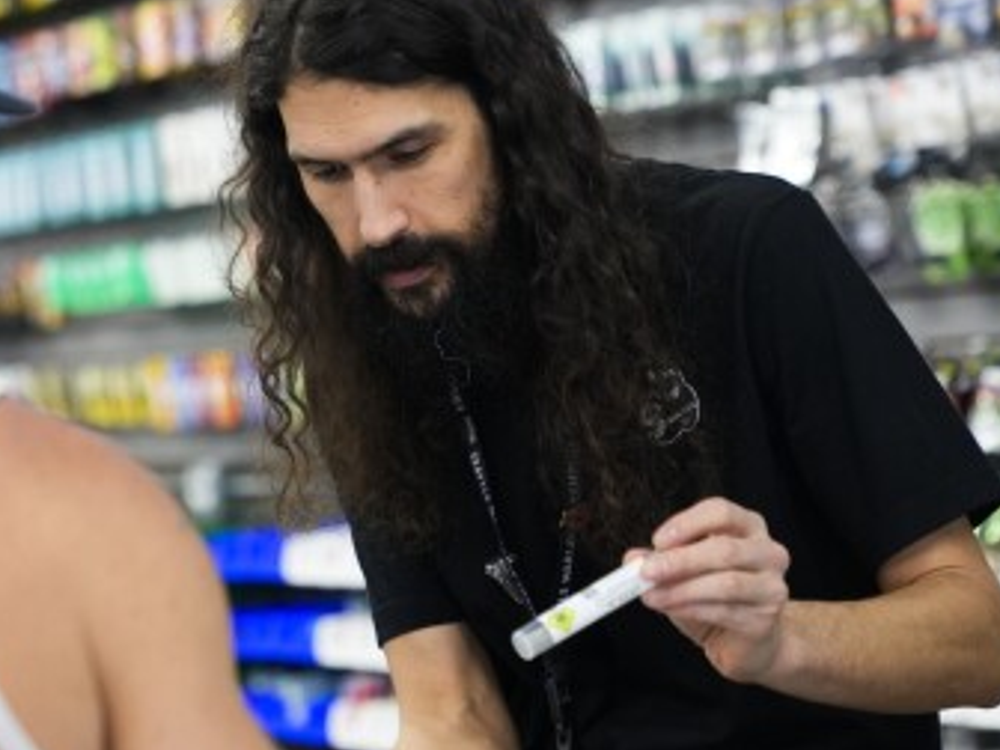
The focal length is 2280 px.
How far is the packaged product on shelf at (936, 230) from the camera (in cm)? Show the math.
Edges: (936, 179), (944, 283)
Physical size ≈ 17.3 cm
Size in pixels = sqrt((944 - 936)^2 + (283 - 179)^2) = 104 px
Distance = focal length * physical size / size in pixels = 2280 * 17.3 / 104 = 379.3 cm
